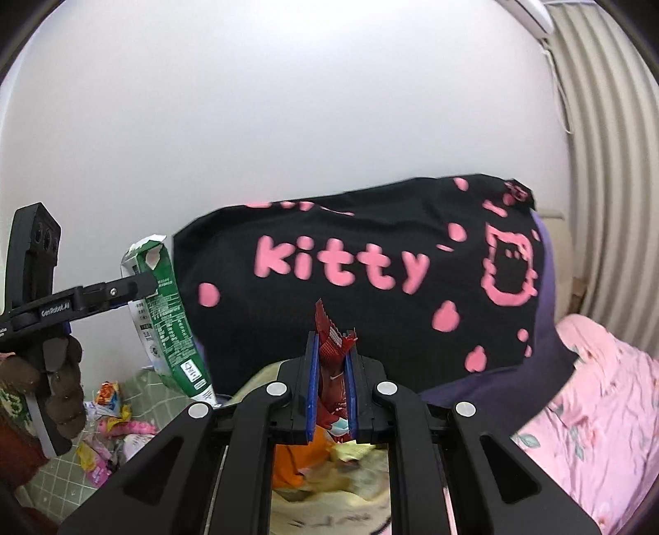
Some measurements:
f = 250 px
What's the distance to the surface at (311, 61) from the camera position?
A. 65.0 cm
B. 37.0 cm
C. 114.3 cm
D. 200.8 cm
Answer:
B
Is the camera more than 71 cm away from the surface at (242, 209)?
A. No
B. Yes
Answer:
A
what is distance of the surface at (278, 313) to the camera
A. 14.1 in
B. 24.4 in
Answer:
A
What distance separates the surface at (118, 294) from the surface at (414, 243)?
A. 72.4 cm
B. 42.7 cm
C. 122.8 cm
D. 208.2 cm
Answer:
B
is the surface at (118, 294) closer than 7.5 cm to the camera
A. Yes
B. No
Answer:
B
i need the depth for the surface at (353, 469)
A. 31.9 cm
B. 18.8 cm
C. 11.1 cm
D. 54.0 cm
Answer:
B
